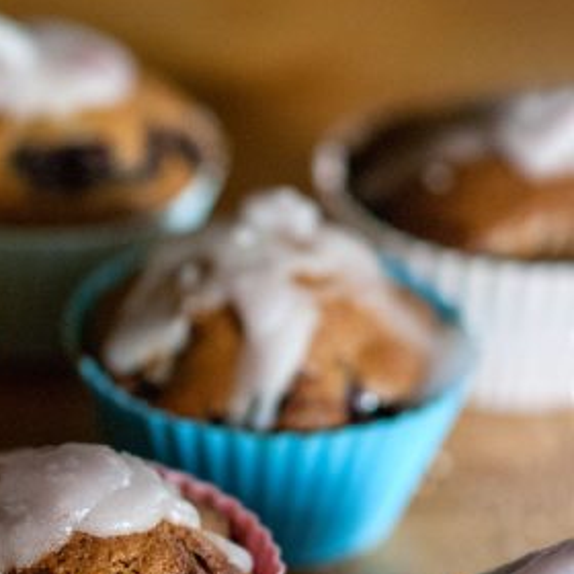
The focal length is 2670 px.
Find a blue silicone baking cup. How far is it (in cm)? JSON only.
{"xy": [285, 464], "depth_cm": 50.1}
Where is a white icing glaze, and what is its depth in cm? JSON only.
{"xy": [37, 529], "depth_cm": 43.7}
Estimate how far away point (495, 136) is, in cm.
57.4
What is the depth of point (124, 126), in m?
0.583
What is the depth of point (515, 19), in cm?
64.4
